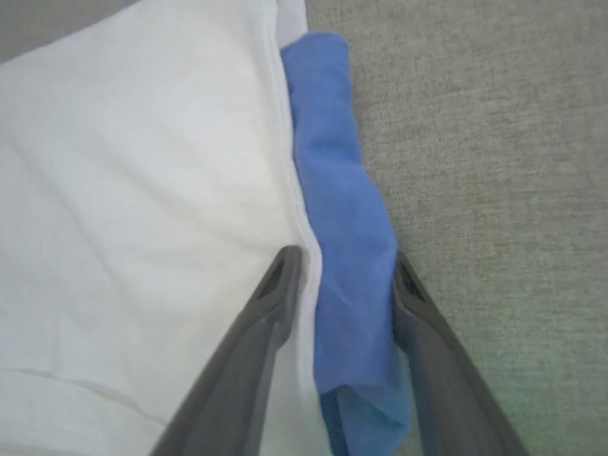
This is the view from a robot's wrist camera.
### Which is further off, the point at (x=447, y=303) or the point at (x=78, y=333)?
point at (x=78, y=333)

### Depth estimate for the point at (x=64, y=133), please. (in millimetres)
148

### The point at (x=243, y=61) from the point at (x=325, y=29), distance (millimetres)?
34

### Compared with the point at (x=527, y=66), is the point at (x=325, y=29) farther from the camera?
yes

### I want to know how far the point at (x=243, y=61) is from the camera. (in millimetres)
121

